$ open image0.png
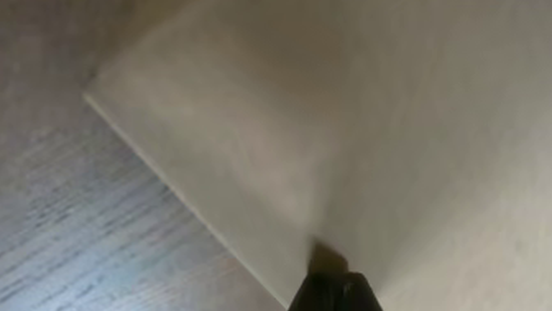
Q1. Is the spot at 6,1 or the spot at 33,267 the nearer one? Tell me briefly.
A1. The spot at 6,1 sits closer.

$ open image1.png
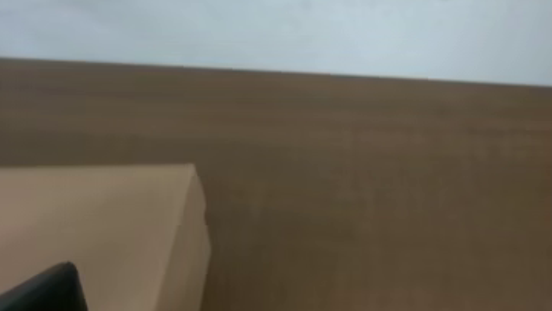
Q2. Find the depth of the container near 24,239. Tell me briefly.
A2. 0.331 metres from the camera.

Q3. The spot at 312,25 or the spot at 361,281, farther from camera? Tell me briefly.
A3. The spot at 312,25 is further away.

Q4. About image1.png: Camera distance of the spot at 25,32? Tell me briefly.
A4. I'd say 0.692 metres.

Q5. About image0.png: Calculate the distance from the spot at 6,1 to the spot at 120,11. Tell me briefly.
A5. Approximately 0.033 metres.

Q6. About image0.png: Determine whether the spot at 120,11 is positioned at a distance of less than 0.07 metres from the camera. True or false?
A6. False.

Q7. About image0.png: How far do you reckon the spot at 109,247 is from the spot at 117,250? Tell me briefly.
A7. Approximately 0.003 metres.

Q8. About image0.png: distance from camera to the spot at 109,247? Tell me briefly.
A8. 0.216 metres.

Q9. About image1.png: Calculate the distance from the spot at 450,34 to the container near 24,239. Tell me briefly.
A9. About 0.490 metres apart.

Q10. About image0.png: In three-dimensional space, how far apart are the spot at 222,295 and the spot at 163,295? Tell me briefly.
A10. Roughly 0.024 metres in a straight line.

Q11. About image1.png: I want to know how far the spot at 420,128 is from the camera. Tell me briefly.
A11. Its depth is about 0.552 metres.

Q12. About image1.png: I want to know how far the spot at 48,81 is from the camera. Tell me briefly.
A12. I'd estimate 0.667 metres.

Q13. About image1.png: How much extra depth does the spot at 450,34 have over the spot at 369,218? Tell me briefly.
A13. The gap is 0.127 metres.

